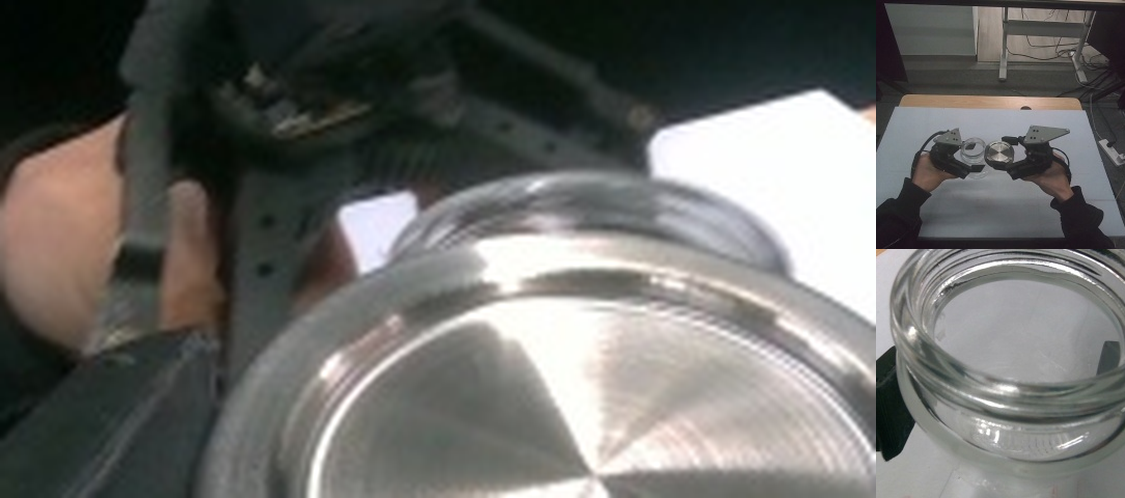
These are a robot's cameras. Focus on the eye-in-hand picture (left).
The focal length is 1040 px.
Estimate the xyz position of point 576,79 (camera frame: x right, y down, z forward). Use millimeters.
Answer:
(30, -36, 223)

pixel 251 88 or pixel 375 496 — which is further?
pixel 251 88

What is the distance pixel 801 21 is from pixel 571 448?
124.0 centimetres

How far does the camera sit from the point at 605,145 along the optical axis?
22.3 centimetres

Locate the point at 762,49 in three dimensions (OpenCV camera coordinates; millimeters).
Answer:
(380, -230, 1209)

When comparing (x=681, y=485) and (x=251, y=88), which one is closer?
(x=681, y=485)

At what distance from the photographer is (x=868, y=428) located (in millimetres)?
87

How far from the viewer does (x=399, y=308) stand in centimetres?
9.7

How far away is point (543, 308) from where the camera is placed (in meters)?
0.098

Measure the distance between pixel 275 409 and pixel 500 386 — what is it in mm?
20

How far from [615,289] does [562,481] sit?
0.023 metres

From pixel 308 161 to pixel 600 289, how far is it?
106 millimetres

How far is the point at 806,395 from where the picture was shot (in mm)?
90

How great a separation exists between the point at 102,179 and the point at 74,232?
1.4 centimetres

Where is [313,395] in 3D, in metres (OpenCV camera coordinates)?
(-0.011, 0.013, 0.091)

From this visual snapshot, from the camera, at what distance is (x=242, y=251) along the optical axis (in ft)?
0.592

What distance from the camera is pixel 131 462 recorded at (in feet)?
0.247

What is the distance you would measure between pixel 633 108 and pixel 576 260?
0.432ft

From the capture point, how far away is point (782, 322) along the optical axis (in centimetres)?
9.6

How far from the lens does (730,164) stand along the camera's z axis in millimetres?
568
